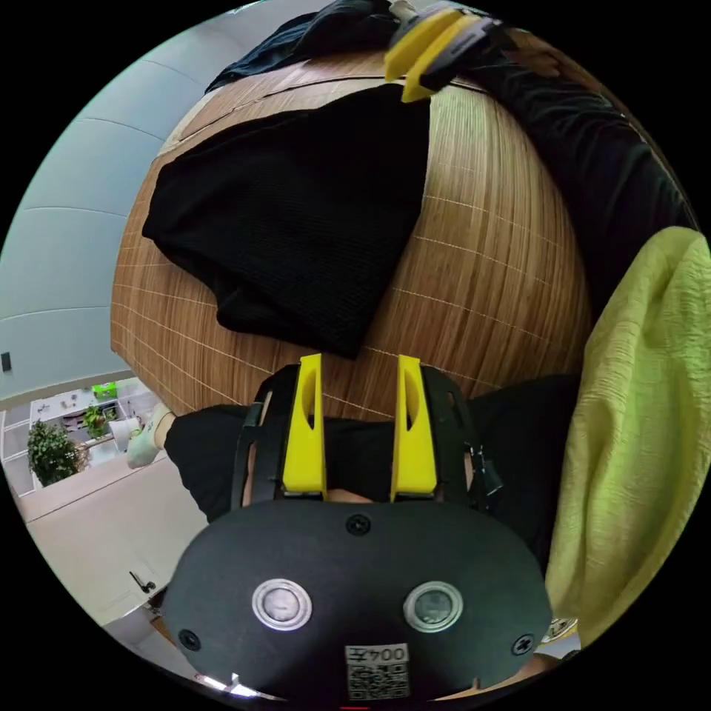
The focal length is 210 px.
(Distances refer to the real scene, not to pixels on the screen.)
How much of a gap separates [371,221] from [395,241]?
0.033m

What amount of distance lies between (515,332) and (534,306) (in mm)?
44

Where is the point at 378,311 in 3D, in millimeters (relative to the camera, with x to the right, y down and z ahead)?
(23, -59, 241)

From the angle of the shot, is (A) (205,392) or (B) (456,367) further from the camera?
(A) (205,392)

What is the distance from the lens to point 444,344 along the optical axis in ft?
0.755

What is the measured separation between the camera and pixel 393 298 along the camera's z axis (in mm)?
234

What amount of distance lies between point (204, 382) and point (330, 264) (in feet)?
1.084

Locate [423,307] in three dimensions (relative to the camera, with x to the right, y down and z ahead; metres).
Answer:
(0.074, -0.062, 0.229)

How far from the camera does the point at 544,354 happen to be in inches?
7.99

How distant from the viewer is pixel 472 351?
0.738 feet

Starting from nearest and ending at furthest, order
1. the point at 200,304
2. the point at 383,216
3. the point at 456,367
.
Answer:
the point at 383,216, the point at 456,367, the point at 200,304

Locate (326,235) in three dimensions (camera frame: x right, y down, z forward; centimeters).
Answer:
(-3.5, -13.5, 19.8)

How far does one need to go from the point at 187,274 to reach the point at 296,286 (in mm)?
324

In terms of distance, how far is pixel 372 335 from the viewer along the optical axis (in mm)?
247

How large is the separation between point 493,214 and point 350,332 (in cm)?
23.1

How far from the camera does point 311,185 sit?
0.612 feet

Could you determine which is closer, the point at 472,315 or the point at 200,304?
the point at 472,315

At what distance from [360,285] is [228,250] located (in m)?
0.190

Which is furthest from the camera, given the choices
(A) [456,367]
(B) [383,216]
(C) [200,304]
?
(C) [200,304]

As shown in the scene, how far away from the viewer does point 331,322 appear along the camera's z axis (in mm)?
213

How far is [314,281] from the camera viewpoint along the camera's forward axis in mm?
206

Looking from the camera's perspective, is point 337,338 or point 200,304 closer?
point 337,338

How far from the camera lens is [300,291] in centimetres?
21.0
